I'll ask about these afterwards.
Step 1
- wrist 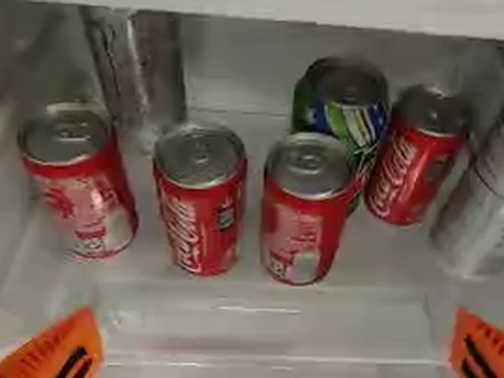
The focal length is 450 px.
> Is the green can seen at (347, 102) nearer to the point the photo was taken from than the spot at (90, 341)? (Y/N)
N.
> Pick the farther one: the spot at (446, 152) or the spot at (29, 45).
The spot at (29, 45).
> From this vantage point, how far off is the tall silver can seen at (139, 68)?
Around 33.1 centimetres.
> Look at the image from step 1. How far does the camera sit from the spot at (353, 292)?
Around 32.7 centimetres.
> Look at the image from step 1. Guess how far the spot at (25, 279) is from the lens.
Around 32.9 centimetres.
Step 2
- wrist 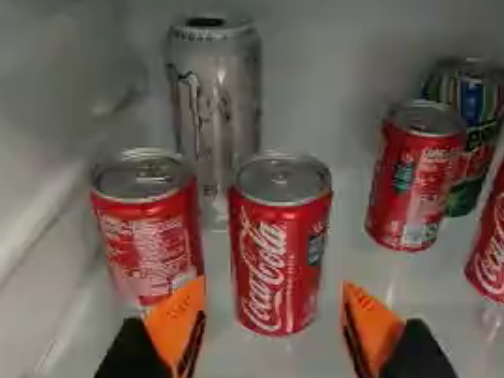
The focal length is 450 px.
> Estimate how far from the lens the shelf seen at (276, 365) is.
Around 26.0 centimetres.
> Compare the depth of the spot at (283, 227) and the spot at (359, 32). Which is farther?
The spot at (359, 32).
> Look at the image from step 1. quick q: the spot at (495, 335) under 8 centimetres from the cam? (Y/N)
N.
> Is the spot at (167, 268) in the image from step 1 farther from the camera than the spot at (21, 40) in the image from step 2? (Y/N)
Y.
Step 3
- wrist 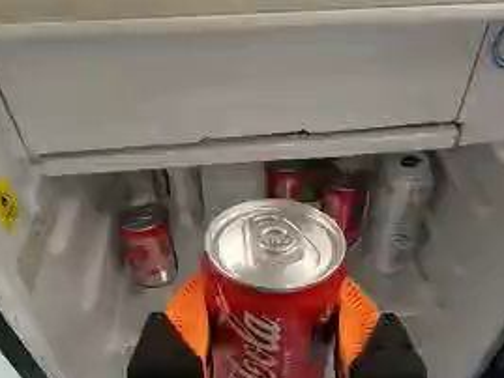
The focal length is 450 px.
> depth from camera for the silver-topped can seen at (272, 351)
Around 12.8 centimetres.
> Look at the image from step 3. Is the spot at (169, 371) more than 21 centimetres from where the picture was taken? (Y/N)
N.
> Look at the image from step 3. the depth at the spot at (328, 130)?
Around 35.5 centimetres.
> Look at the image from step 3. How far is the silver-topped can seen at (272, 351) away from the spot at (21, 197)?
Around 28.0 centimetres.
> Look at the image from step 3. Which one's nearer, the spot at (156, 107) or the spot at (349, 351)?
The spot at (349, 351).
